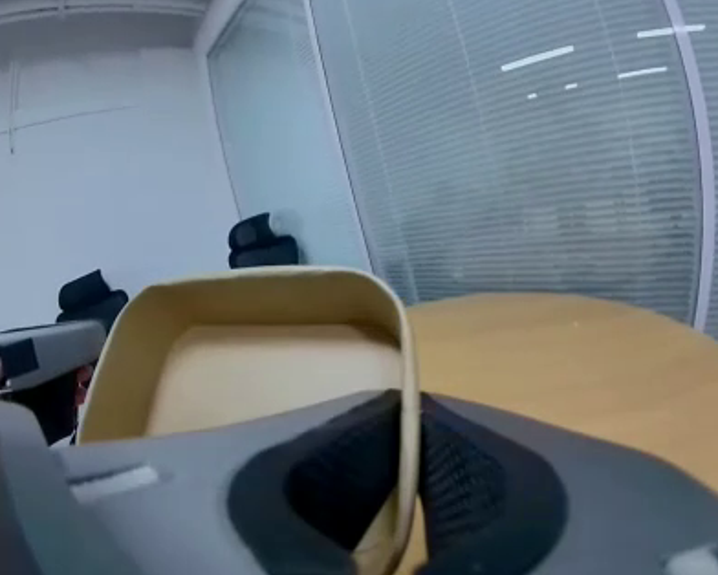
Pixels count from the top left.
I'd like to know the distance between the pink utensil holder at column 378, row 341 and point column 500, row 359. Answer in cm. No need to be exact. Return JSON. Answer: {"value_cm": null}
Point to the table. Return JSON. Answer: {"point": [643, 358]}
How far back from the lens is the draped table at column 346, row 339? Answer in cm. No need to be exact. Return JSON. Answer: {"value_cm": null}
